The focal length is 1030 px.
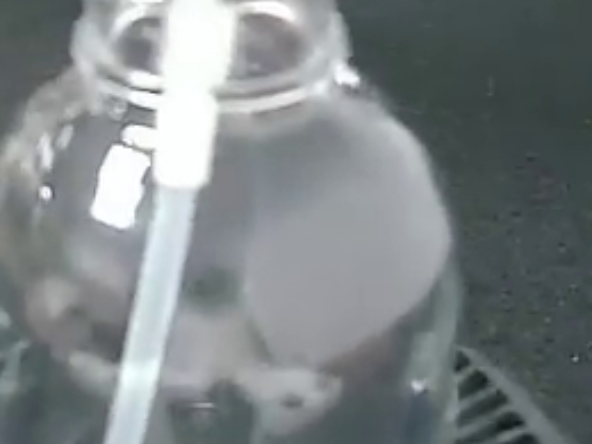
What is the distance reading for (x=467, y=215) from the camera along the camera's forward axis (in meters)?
0.217

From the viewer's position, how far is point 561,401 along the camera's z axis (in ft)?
0.597

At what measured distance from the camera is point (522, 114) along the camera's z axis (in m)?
0.245

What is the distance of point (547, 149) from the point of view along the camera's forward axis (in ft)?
0.775

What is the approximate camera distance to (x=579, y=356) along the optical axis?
0.624 feet

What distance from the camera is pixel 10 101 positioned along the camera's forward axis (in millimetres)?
236
